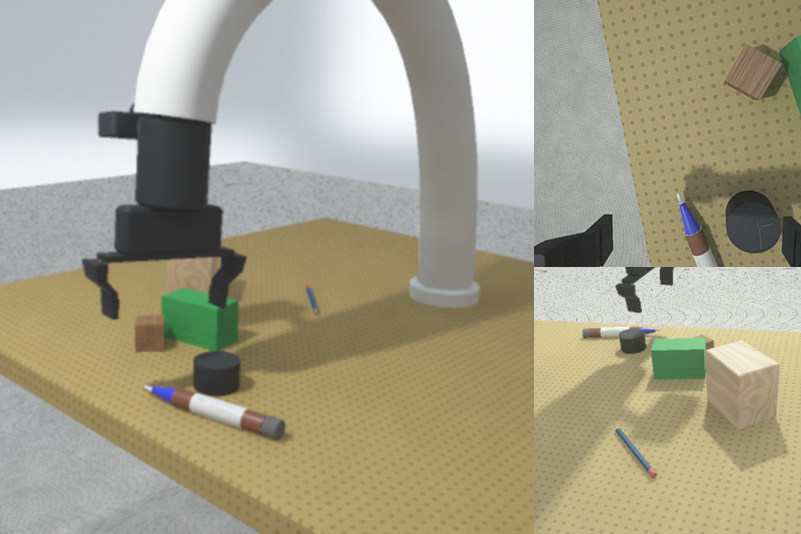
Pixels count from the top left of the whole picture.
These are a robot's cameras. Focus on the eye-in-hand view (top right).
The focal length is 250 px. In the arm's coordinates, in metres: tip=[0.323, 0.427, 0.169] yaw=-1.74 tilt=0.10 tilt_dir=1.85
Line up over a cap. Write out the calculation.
Cap: at (752, 222)
Going straight down, the gripper lands at: (704, 189)
Error right in the image ≈ 0.041 m
Error up in the image ≈ -0.016 m
Image right, in the arm's axes = (cos(yaw), sin(yaw)) = (cos(-1.74), sin(-1.74)) = (-0.168, -0.986)
Image up, in the arm's axes = (-sin(yaw), cos(yaw)) = (0.986, -0.168)
Move = error right * image right + error up * image up = 0.041 * (-0.168, -0.986) + (-0.016) * (0.986, -0.168) = (-0.023, -0.038) m
Target = tip + move = (0.323, 0.427) + (-0.023, -0.038) = (0.300, 0.389) m
Distance to move = sqrt((-0.023)^2 + (-0.038)^2) = 0.044 m
Lined up before moving (within 0.02 m)? 0.044 >= 0.02, so no
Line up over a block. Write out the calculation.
Block: at (752, 73)
Going straight down, the gripper lands at: (704, 189)
Error right in the image ≈ 0.037 m
Error up in the image ≈ 0.103 m
Image right, in the arm's axes = (cos(yaw), sin(yaw)) = (cos(-1.74), sin(-1.74)) = (-0.168, -0.986)
Image up, in the arm's axes = (-sin(yaw), cos(yaw)) = (0.986, -0.168)
Move = error right * image right + error up * image up = 0.037 * (-0.168, -0.986) + 0.103 * (0.986, -0.168) = (0.095, -0.054) m
Target = tip + move = (0.323, 0.427) + (0.095, -0.054) = (0.418, 0.373) m
Distance to move = sqrt(0.095^2 + (-0.054)^2) = 0.109 m
Lined up before moving (within 0.02 m)? 0.109 >= 0.02, so no
